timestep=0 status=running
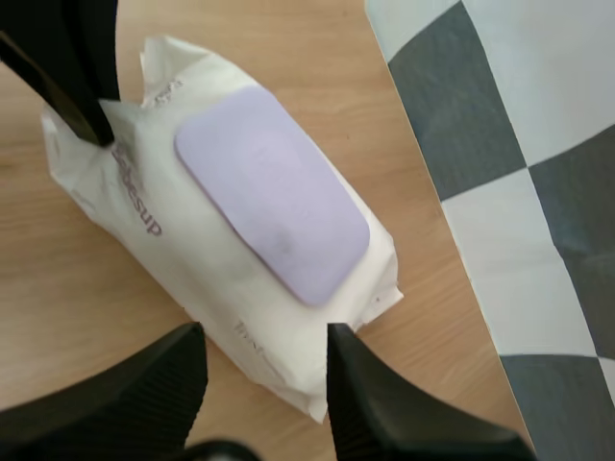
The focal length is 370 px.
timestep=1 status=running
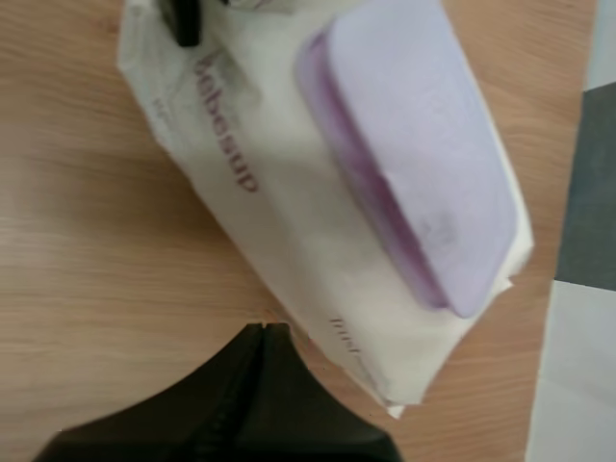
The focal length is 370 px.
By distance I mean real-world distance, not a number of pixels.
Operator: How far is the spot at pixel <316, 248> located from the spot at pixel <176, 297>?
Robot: The estimated distance from the spot at pixel <176, 297> to the spot at pixel <316, 248> is 83 millimeters.
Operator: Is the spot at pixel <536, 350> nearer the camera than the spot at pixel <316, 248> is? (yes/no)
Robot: No.
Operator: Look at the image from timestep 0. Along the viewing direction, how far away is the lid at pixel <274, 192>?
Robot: The distance from the camera to the lid at pixel <274, 192> comes out to 191 millimeters.
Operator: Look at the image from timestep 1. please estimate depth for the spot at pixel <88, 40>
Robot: Looking through the camera, the spot at pixel <88, 40> is about 152 millimeters away.
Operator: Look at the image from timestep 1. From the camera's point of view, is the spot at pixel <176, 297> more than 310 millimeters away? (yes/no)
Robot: No.
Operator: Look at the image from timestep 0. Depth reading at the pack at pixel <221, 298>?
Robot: The depth of the pack at pixel <221, 298> is 181 millimeters.
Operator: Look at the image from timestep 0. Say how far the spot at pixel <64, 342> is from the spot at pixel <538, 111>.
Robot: From the spot at pixel <64, 342> to the spot at pixel <538, 111> it is 354 millimeters.
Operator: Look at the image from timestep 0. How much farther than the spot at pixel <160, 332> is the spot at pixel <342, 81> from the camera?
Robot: The spot at pixel <342, 81> is farther from the camera than the spot at pixel <160, 332> by 124 millimeters.
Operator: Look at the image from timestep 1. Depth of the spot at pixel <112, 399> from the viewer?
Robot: Relative to the camera, the spot at pixel <112, 399> sits at a depth of 167 millimeters.
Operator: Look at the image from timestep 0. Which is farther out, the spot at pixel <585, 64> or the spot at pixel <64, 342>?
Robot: Between the spot at pixel <585, 64> and the spot at pixel <64, 342>, the one lying at greater depth is the spot at pixel <585, 64>.
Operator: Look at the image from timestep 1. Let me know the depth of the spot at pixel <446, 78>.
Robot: The picture puts the spot at pixel <446, 78> at a depth of 130 millimeters.
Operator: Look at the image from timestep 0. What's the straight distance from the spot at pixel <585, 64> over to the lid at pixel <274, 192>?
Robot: Measured point to point, the spot at pixel <585, 64> and the lid at pixel <274, 192> are 228 millimeters apart.
